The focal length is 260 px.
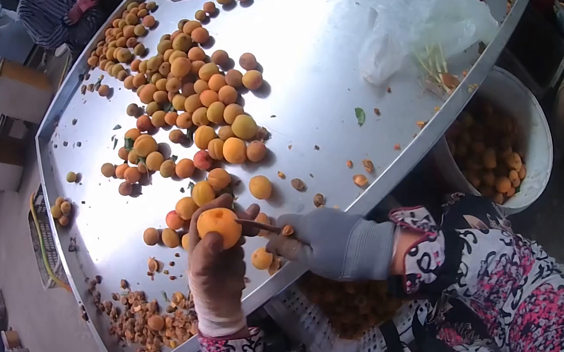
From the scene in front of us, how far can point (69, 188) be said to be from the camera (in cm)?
66.3

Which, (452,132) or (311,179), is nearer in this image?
(311,179)

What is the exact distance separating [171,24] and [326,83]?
20.19 inches

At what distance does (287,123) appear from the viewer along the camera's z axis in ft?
1.50

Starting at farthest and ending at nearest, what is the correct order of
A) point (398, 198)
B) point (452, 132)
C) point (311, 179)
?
point (452, 132)
point (398, 198)
point (311, 179)

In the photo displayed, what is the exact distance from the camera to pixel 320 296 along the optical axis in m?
0.68

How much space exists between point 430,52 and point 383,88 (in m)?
0.12

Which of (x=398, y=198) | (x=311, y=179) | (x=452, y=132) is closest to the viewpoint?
(x=311, y=179)

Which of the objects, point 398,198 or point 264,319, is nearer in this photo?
point 398,198

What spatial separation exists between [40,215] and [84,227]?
3.328ft

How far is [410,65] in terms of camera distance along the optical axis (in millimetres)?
392

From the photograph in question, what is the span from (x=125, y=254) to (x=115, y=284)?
9.6cm

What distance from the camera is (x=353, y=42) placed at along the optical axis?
0.45 meters

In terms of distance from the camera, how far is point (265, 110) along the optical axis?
0.48 metres

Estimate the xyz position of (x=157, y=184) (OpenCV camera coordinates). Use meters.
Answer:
(-0.272, 0.015, 0.534)

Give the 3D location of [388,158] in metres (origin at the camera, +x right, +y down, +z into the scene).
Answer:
(0.168, -0.029, 0.392)

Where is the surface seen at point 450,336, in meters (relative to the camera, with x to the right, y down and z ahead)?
(0.266, 0.232, 0.282)

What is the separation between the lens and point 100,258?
0.55 m

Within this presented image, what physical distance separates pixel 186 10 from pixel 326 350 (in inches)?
38.78

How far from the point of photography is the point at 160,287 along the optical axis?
476 mm

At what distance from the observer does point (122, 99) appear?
0.63m

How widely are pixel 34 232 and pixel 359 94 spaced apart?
5.672 ft
